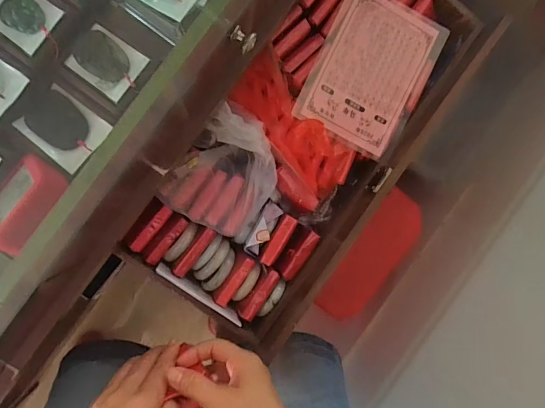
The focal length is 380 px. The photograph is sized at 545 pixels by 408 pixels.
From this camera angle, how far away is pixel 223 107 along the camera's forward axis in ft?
1.543

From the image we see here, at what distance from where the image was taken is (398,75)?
549 mm

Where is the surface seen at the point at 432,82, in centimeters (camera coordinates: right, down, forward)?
(23.8, -18.0, 56.5)

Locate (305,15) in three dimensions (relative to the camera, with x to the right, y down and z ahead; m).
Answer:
(0.047, -0.263, 0.530)

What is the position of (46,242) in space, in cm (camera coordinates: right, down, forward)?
(-16.8, 2.9, 28.2)

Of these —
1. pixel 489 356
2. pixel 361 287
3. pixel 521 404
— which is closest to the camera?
pixel 521 404

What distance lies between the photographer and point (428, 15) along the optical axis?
56.8cm

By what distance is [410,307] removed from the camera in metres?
0.741

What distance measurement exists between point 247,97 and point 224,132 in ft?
0.222

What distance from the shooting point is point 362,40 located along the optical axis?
0.539 meters

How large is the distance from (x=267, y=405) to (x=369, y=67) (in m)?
0.451

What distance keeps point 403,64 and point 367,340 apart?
53.4cm

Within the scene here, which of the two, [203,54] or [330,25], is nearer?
[203,54]

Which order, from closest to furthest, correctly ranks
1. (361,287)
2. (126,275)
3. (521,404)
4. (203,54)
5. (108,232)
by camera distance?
1. (203,54)
2. (108,232)
3. (521,404)
4. (361,287)
5. (126,275)

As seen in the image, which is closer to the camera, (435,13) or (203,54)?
(203,54)

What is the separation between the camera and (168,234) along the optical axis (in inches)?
20.86

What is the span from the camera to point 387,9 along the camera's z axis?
1.764ft

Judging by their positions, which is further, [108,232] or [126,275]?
[126,275]

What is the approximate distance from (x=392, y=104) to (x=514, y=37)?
0.603 meters

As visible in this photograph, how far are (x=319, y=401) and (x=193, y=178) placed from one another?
36.5 cm

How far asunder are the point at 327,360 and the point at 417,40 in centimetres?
52.4

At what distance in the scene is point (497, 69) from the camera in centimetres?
94.4

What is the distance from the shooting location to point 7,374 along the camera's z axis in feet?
1.443
